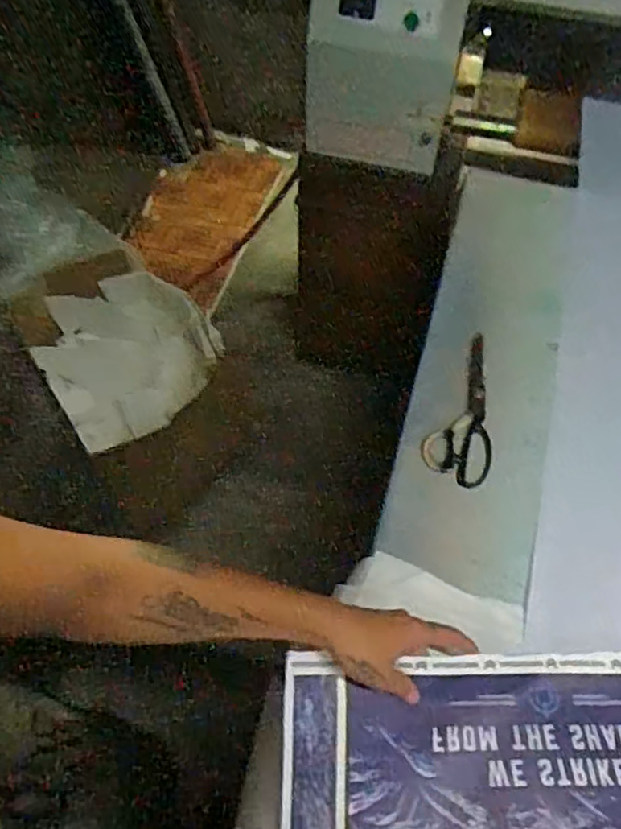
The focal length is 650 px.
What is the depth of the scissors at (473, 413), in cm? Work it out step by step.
Edges: (483, 336), (423, 462)
Actual span across the view ≈ 17.3 cm
Apparent span = √((483 − 423)² + (462 − 336)²) = 140 px
Depth = focal length × actual span ÷ apparent span = 650 × 17.3 ÷ 140 = 80.3 cm
